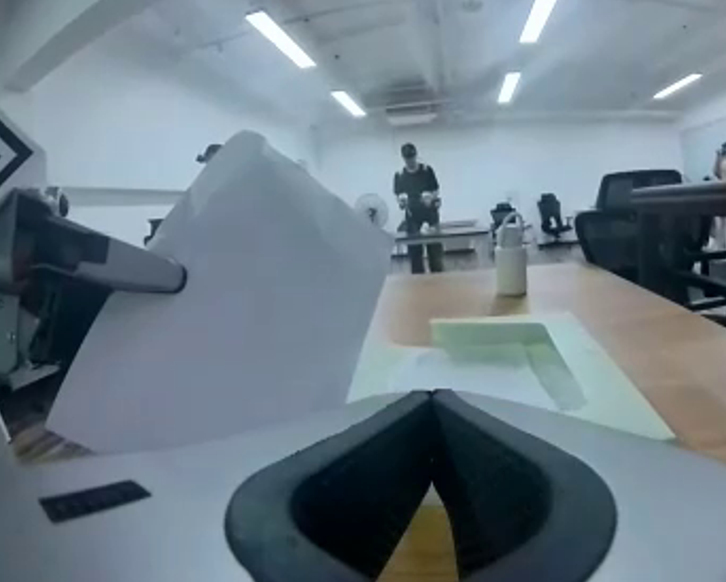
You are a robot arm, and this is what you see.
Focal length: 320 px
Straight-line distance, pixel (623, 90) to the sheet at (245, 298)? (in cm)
649.2cm.
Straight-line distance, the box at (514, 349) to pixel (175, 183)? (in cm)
376.4cm.
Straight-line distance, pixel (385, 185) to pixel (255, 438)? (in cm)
542.9cm.
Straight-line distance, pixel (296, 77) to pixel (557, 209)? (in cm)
453.2cm.
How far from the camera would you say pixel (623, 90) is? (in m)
3.612m.
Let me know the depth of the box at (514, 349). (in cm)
46.1cm.
